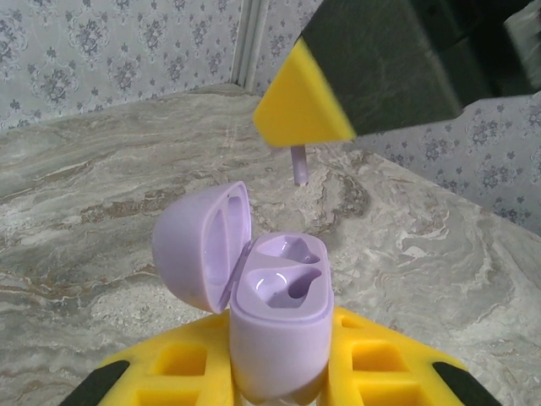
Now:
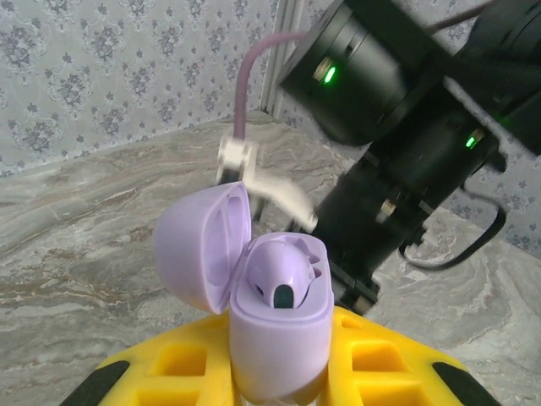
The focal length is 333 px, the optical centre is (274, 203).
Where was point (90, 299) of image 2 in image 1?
[27, 295]
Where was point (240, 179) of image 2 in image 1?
moved
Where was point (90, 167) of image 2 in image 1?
[29, 137]
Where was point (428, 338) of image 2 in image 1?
[437, 320]
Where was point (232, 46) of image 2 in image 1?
[199, 4]
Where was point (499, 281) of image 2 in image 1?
[497, 255]
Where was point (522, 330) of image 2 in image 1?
[528, 305]
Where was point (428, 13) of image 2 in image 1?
out of view
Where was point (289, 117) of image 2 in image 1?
[263, 91]
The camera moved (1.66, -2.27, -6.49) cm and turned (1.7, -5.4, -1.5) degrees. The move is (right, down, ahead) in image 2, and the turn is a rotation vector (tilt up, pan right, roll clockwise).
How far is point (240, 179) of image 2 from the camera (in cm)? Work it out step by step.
Match in image 1: it moved, so can't triangulate
Depth by eye ≈ 20.6 cm
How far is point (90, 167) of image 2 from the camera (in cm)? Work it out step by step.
Match in image 1: (29, 137)
Lens distortion: small
Without the rotation = (29, 137) rotated by (-1.7, 5.4, 1.5) degrees = (77, 145)
Shift in y = 145 − 167 = -22 px
Pixels from centre = 145 − 203 = -58 px
Depth = (focal length × move down − pixels from centre × move ahead) ÷ shift = (333 × (-2.27) − (-58) × (-6.49)) ÷ (-22) = (-755.91 − 376.42) ÷ (-22) = -1132.33 ÷ (-22) = 51.5 cm
